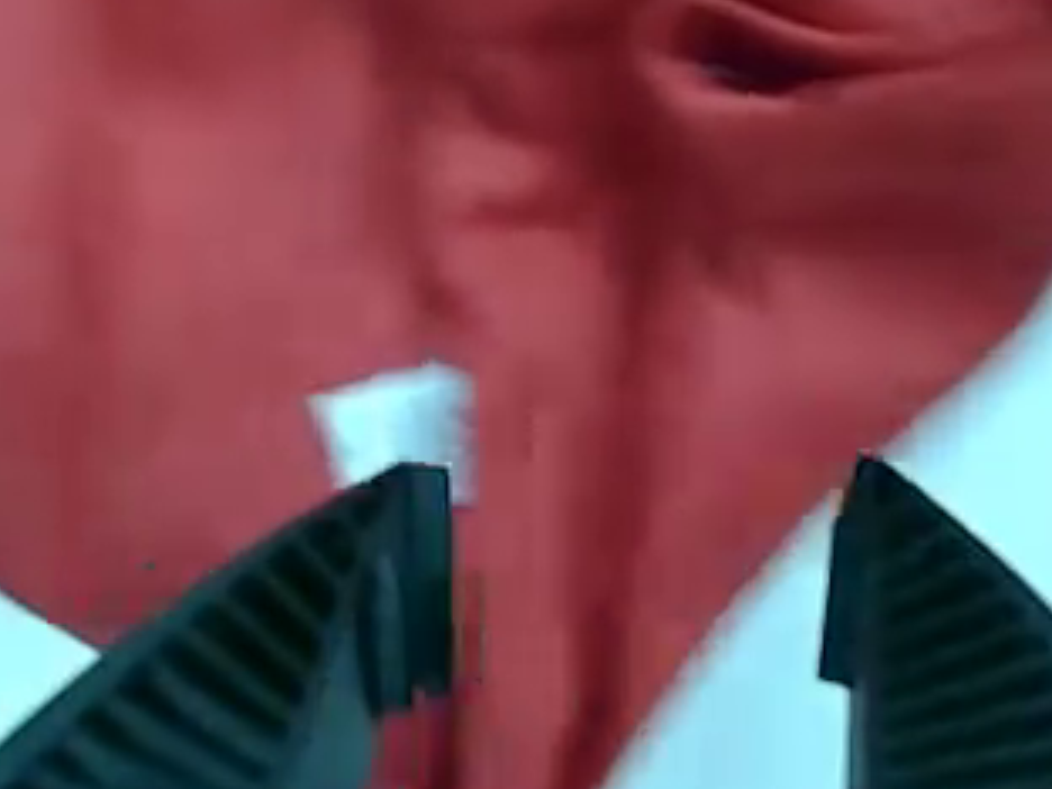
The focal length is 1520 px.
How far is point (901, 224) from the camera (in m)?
0.189
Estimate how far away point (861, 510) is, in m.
0.123
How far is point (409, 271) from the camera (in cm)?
20.0
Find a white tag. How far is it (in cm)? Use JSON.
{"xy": [402, 416], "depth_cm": 20.6}
